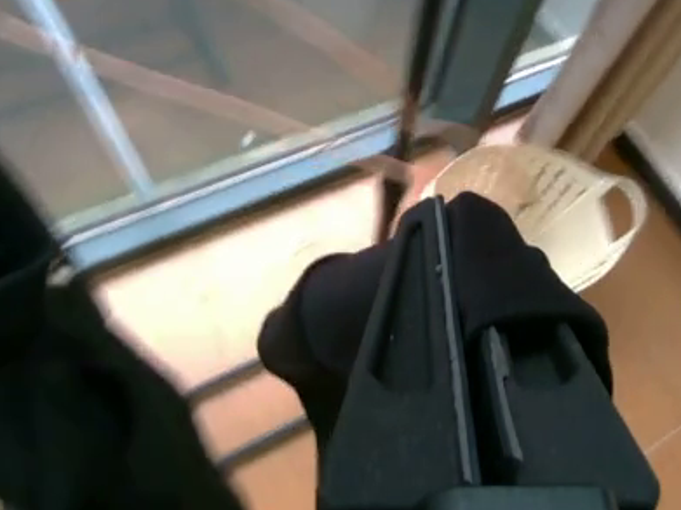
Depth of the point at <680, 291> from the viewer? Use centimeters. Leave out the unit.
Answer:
131.9
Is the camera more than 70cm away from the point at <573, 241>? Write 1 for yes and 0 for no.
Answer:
1
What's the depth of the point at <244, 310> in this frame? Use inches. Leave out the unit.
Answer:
47.8
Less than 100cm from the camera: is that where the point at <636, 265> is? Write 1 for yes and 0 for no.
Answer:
0
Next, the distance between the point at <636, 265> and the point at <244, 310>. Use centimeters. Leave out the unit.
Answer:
94.9
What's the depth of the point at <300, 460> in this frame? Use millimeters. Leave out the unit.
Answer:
1151
